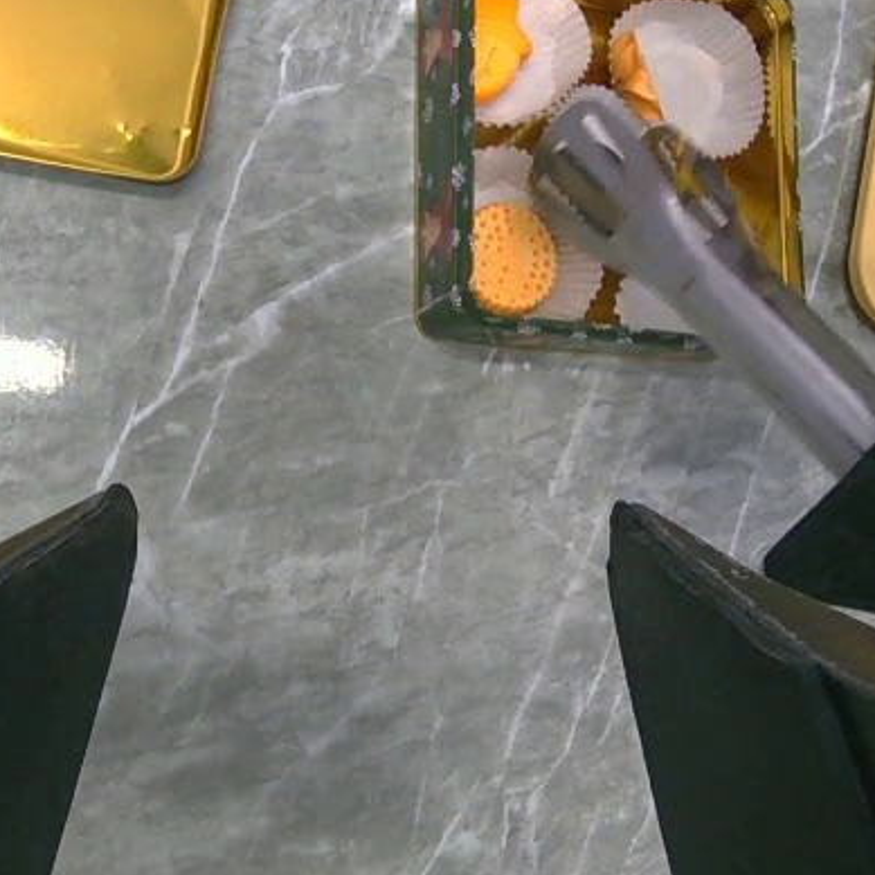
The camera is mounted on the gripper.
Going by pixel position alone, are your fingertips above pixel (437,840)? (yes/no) Yes.
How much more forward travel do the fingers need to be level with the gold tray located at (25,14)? Roughly 24.2 cm.
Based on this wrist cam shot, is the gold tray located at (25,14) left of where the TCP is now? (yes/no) yes
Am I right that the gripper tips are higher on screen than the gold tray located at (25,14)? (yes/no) No.
